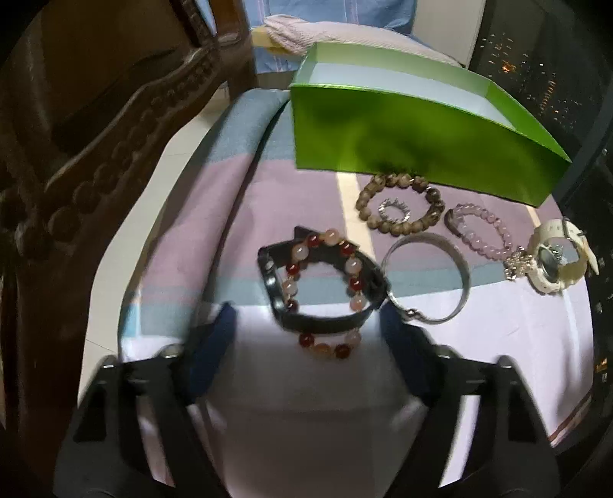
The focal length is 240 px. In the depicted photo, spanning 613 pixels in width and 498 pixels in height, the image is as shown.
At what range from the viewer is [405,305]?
0.396 ft

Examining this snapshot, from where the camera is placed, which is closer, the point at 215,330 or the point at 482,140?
the point at 215,330

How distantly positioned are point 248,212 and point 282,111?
0.452 feet

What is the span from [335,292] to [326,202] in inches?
2.56

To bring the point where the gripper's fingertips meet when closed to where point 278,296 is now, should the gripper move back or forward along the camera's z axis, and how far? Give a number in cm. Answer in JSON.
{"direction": "back", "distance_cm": 3.0}

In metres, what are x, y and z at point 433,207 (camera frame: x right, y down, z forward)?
(0.094, -0.026, 0.155)

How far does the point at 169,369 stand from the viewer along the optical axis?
64 millimetres

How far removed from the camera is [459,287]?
0.125 meters

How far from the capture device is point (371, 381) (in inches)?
3.93

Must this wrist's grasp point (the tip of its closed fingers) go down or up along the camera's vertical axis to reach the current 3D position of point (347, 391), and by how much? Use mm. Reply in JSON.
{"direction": "down", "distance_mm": 37}

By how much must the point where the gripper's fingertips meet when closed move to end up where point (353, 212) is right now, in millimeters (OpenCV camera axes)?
(32, -56, 26)

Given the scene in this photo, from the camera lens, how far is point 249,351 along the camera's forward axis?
0.107 m

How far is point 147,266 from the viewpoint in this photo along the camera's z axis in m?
0.095

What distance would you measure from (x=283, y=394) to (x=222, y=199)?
11.2 cm

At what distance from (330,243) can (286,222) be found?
0.043 meters

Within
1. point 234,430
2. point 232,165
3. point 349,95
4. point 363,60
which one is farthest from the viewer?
point 363,60

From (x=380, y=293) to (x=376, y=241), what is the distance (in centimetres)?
4.5

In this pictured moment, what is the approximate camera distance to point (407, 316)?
0.116 m

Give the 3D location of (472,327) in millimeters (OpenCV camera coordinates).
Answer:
(102, 51, 111)

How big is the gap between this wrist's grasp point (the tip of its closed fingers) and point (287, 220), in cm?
5.5

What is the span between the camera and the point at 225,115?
0.182 metres

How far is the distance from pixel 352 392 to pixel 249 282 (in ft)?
0.264

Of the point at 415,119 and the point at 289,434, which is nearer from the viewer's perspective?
the point at 289,434

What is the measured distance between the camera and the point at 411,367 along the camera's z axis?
79 millimetres

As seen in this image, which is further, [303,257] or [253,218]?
[253,218]

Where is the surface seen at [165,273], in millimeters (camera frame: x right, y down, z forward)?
(-65, 14, 95)

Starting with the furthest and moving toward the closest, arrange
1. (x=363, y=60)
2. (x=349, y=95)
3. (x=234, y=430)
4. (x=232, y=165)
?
(x=363, y=60) → (x=232, y=165) → (x=349, y=95) → (x=234, y=430)
